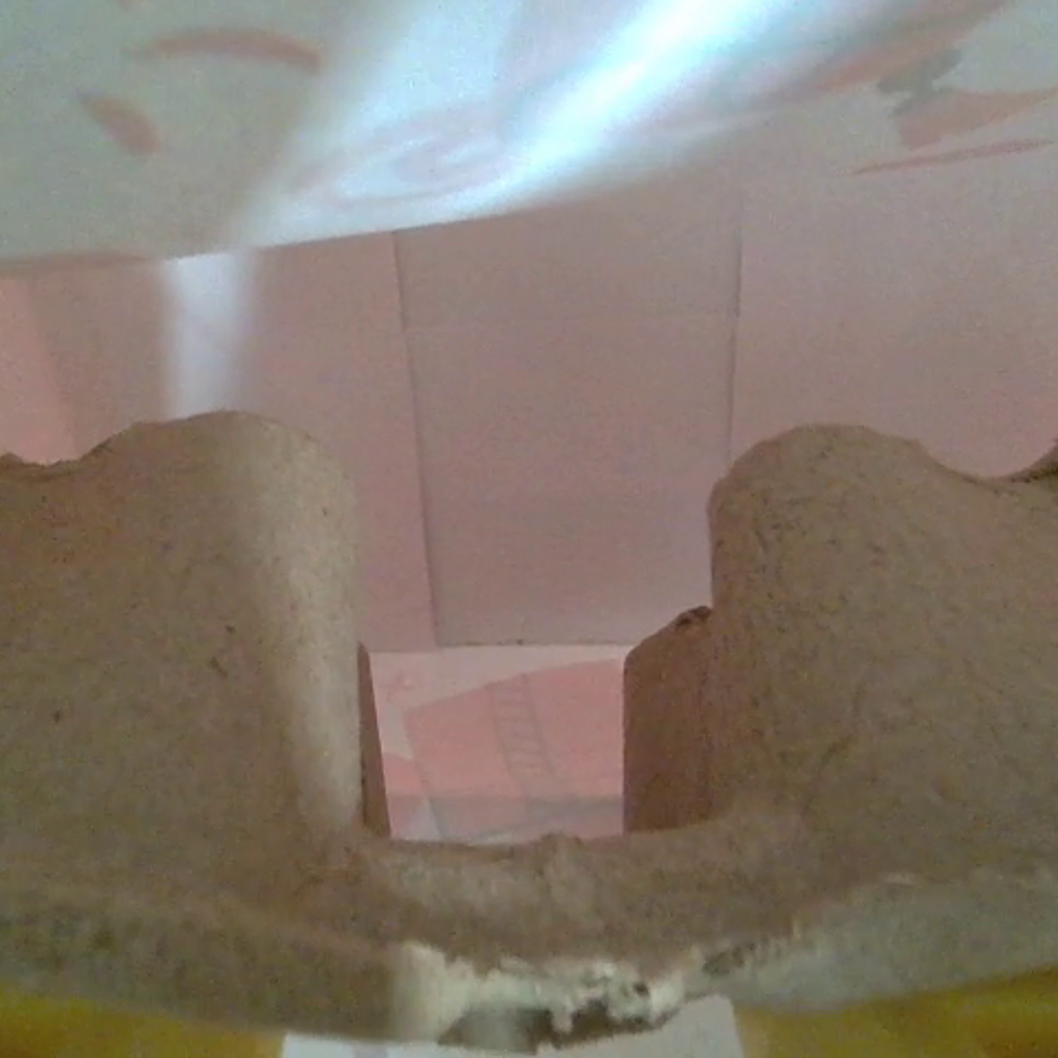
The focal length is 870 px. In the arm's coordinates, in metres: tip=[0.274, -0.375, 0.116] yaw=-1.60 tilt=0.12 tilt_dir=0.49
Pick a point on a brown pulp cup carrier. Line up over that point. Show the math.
Brown pulp cup carrier: at (532, 862)
Spot straight below the gripper: (540, 532)
Error right in the image ≈ 0.004 m
Error up in the image ≈ 0.016 m (measured in the arm's xy plane; from this camera angle, the point appears below the landing spot)
Image right, in the arm's axes = (cos(yaw), sin(yaw)) = (cos(-1.60), sin(-1.60)) = (-0.029, -1.000)
Image up, in the arm's axes = (-sin(yaw), cos(yaw)) = (1.000, -0.029)
Move = error right * image right + error up * image up = 0.004 * (-0.029, -1.000) + 0.016 * (1.000, -0.029) = (0.016, -0.004) m
Goal = tip + move = (0.274, -0.375) + (0.016, -0.004) = (0.290, -0.379) m
Distance to move = sqrt(0.016^2 + (-0.004)^2) = 0.016 m
Lined up before moving (within 0.02 m)? 0.016 < 0.02, so yes
